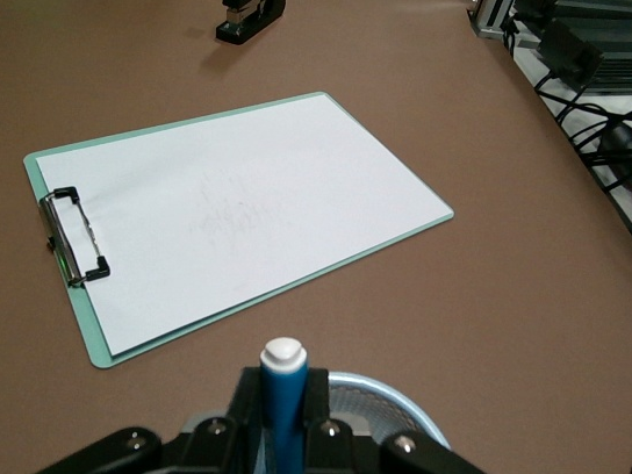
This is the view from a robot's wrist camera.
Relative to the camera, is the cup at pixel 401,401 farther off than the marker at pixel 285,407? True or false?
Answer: true
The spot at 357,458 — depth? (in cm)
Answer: 11.2
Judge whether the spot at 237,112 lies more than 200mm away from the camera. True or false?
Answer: true
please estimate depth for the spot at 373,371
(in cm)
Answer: 29.0
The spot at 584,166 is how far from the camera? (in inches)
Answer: 19.4
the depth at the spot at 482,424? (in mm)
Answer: 276
